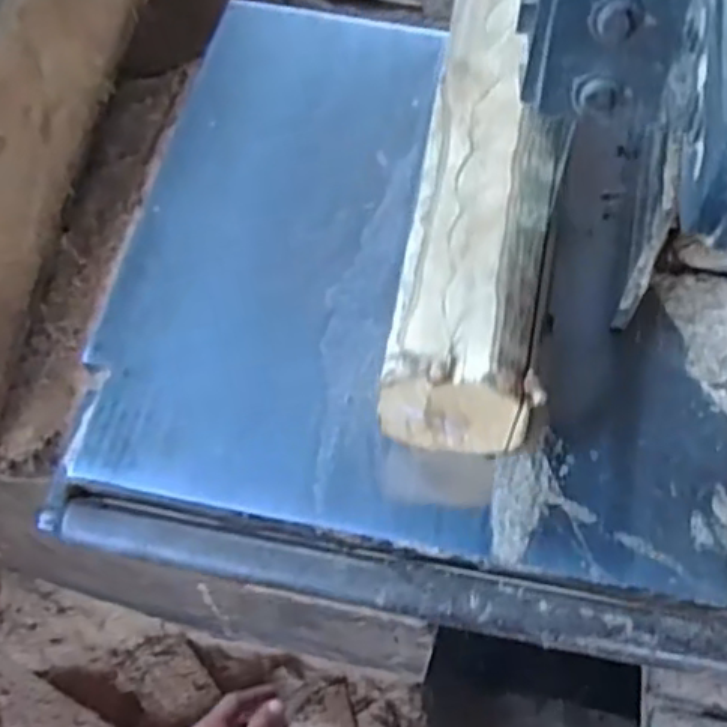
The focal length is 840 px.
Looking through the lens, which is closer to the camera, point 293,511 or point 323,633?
point 293,511

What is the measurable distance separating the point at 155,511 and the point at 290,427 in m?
0.15

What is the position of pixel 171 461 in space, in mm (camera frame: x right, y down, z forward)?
(-179, 95, 788)

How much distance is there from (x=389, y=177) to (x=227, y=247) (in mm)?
194

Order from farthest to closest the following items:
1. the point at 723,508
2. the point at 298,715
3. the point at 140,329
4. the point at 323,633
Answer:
1. the point at 298,715
2. the point at 323,633
3. the point at 140,329
4. the point at 723,508

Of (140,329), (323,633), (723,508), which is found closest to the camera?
(723,508)

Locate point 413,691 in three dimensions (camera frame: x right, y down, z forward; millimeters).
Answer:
(86, 559, 1361)

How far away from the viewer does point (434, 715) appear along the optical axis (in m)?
1.34

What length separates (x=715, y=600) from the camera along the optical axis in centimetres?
70.6

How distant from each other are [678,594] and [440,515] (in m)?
0.22

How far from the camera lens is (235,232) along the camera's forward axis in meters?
0.92

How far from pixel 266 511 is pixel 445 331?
236 mm

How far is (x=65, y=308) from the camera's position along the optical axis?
96.2cm

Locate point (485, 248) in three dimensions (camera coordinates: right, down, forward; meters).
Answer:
(0.107, -0.096, 0.748)

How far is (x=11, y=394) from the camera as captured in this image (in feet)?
2.99

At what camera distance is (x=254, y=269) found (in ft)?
2.93

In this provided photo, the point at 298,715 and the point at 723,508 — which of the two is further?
the point at 298,715

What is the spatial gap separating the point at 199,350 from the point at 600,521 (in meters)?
0.42

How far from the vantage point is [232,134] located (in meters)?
0.98

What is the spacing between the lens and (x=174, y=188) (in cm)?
94.5

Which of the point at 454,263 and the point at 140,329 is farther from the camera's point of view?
the point at 140,329

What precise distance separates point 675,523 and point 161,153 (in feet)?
2.27

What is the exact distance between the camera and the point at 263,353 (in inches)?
33.12
